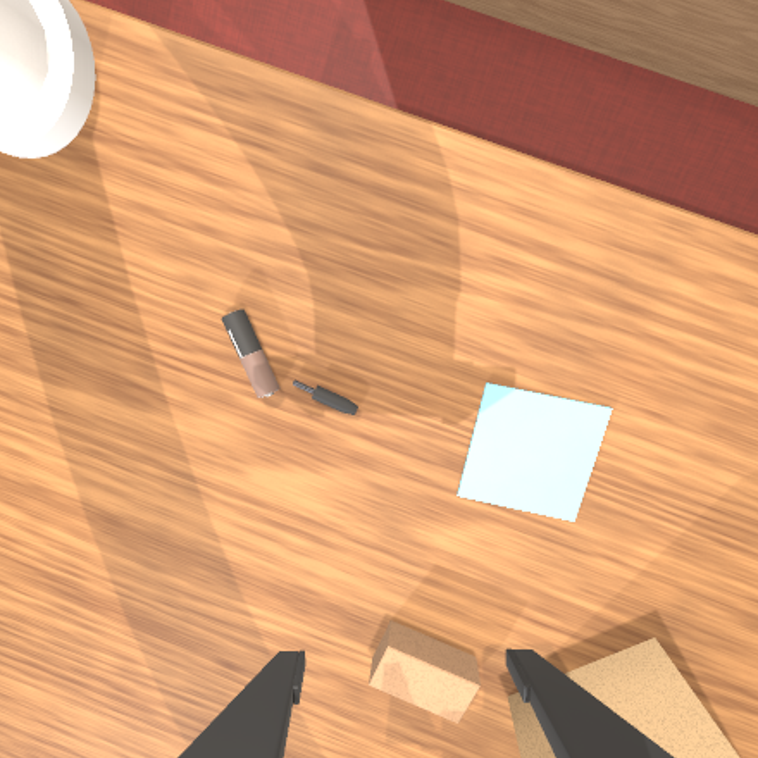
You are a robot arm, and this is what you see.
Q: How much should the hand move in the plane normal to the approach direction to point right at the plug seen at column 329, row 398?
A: Shift it 3.1 cm left and 6.7 cm up.
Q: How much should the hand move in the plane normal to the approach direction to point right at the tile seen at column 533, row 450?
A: Shift it 8.7 cm right and 3.8 cm up.
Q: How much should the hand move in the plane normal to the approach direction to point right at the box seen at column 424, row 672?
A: Shift it 2.7 cm right and 10.1 cm down.
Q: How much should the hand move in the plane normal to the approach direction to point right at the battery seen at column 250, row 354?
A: Shift it 7.6 cm left and 9.3 cm up.
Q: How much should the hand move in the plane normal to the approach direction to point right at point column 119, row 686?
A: Shift it 19.6 cm left and 15.7 cm down.
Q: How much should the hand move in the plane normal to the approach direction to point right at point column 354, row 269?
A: Shift it 1.7 cm left and 14.0 cm up.
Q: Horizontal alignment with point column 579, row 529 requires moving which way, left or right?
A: Right, that's it.
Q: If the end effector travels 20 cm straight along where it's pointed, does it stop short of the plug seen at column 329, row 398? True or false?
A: false
